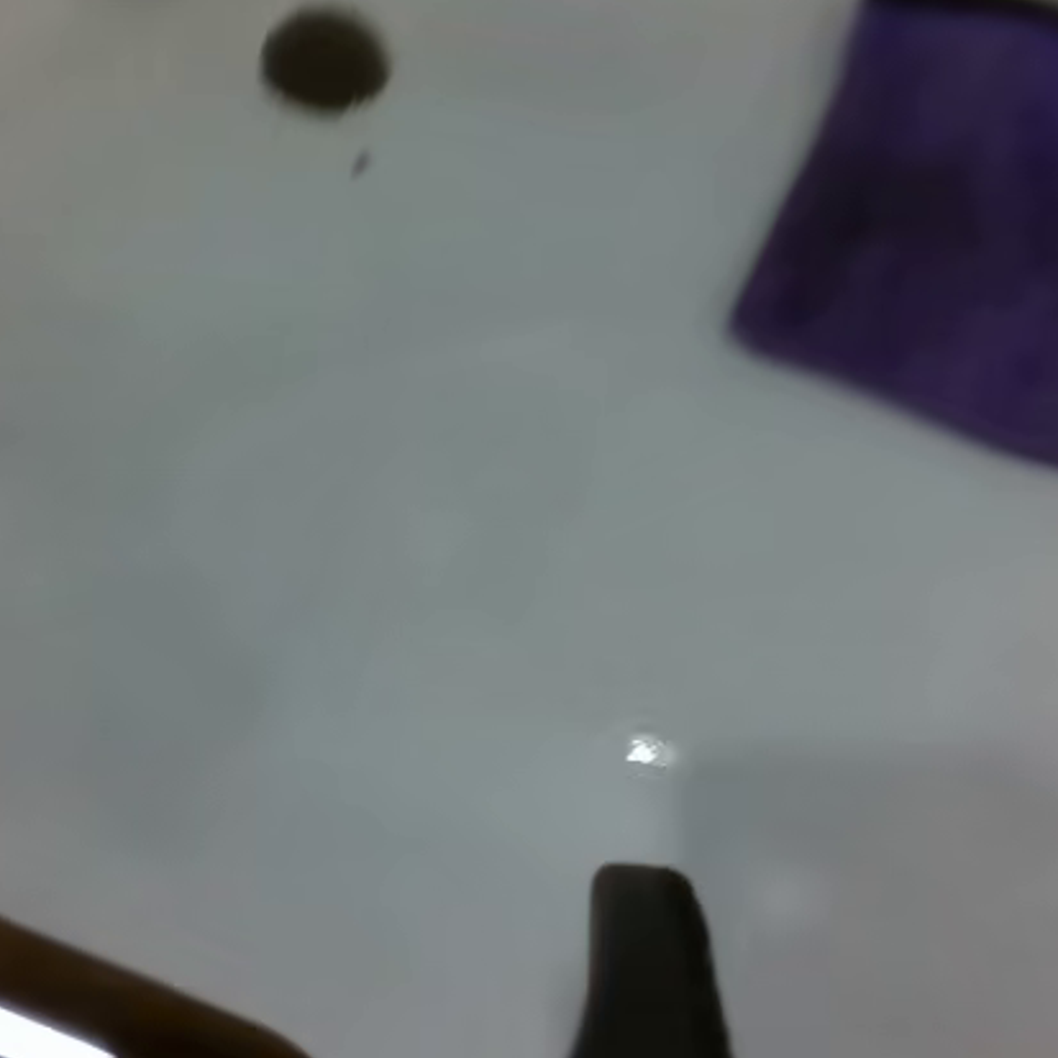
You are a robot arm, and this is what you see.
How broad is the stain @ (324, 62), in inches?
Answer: 1.5 inches
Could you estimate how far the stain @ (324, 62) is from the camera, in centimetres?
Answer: 47.4 centimetres
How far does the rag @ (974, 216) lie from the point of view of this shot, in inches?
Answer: 17.0 inches
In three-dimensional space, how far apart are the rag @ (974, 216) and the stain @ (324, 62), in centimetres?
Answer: 19.4 centimetres
